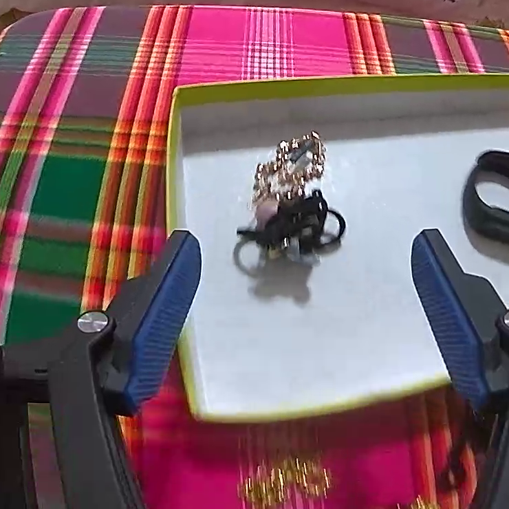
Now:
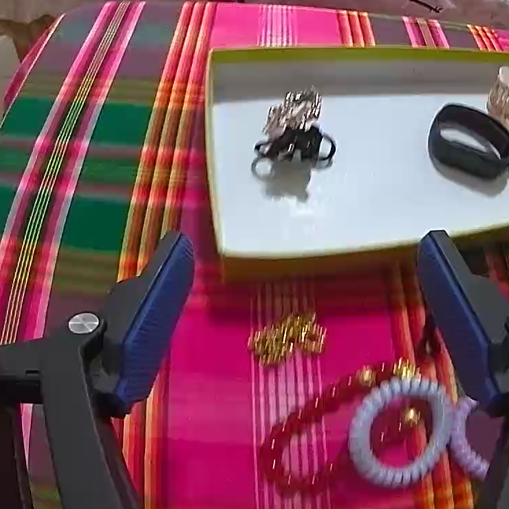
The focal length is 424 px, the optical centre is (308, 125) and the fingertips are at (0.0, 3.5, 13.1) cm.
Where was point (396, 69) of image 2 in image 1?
[421, 102]
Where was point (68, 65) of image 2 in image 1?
[8, 99]
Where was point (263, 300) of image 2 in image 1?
[255, 444]
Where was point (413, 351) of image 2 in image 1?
[435, 485]
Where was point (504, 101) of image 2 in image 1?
out of view
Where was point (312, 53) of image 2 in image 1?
[315, 85]
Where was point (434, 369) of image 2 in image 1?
[456, 498]
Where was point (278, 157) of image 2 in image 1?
[269, 249]
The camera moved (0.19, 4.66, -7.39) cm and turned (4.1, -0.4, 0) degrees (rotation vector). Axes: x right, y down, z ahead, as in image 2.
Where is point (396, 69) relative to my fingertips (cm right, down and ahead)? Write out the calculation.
In image 1: (421, 102)
Lens distortion: small
With the camera's turn undone = (421, 102) rotated by (-4.1, 0.4, 0) degrees = (424, 132)
Disparity in y = 132 − 69 = 63 px
Pixels from centre = 132 − 125 = 7 px
Depth = (focal length × move down − pixels from centre × move ahead) ÷ disparity = (424 × 4.66 − 7 × (-7.39)) ÷ 63 = (1975.84 − (-51.73)) ÷ 63 = 2027.57 ÷ 63 = 32.2 cm
Right of the camera ≈ 6.8 cm
Down from the camera ≈ -4.4 cm
From the fingertips = (right, down, depth) − fingertips = (6.8, -4.4, 32.2) − (0.0, 3.5, 13.1) = (6.8, -7.9, 19.1) cm
Is that point where the fingertips would close? no
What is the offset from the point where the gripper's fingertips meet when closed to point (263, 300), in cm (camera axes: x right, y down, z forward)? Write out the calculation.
In image 1: (255, 444)
Lens distortion: too large to triangulate
Estimated depth ≈ 20.0 cm
Right of the camera ≈ -2.3 cm
Down from the camera ≈ 8.8 cm
From the fingertips = (right, down, depth) − fingertips = (-2.3, 8.8, 20.0) − (0.0, 3.5, 13.1) = (-2.3, 5.3, 6.9) cm
Is that point where the fingertips would close? no
